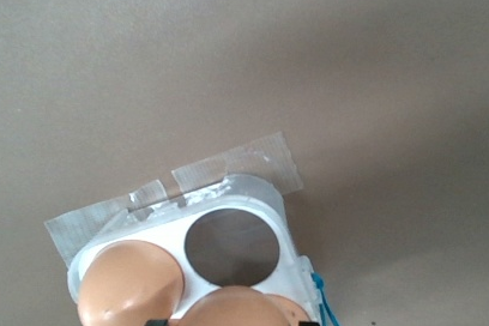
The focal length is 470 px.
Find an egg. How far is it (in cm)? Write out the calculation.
Pixel: (133, 281)
Opposite edges: (81, 321), (173, 257)
Span in pixels = √((173 - 81)² + (321 - 257)²) = 112 px
True span ≈ 4.4 cm
Depth = focal length × true span / span in pixels = 470 × 4.4 / 112 = 18.5 cm
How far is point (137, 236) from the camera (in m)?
0.201
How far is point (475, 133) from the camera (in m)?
0.213
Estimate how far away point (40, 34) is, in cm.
20.5
